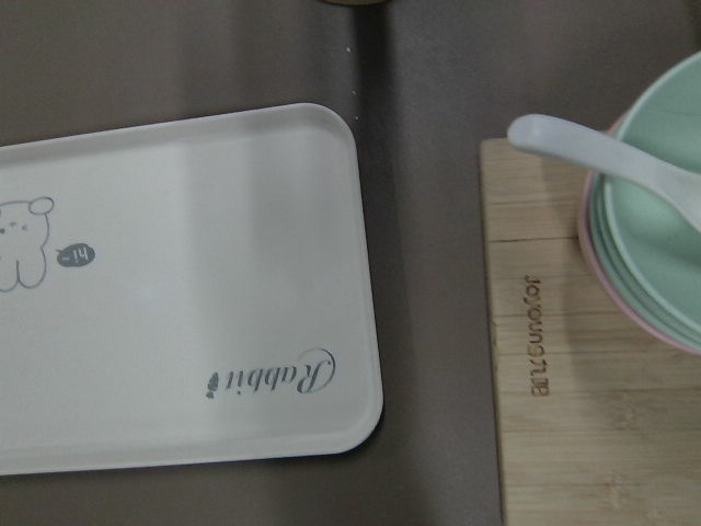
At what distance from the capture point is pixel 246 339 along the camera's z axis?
0.291m

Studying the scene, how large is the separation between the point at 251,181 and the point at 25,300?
161 millimetres

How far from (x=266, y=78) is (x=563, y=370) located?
0.761ft

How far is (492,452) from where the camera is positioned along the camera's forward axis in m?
0.266

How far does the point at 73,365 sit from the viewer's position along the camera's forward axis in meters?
0.305

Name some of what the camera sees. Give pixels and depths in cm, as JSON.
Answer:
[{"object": "wooden board", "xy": [582, 363], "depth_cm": 25.4}]

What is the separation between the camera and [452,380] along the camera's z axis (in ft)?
0.894

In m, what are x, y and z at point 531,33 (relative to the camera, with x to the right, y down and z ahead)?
(0.100, -0.126, 0.280)

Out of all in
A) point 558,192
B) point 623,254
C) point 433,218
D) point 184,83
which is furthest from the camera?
point 184,83

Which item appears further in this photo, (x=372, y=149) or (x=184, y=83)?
(x=184, y=83)

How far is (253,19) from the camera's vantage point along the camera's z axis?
1.004 feet

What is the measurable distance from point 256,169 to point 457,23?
14.1 cm

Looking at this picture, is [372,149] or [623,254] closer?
[623,254]

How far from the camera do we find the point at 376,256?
0.932ft

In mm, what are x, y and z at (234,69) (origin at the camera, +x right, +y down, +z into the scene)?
(-70, -116, 305)

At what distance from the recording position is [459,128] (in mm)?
282

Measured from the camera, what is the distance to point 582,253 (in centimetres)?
25.7

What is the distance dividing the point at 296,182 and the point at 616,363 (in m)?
0.195
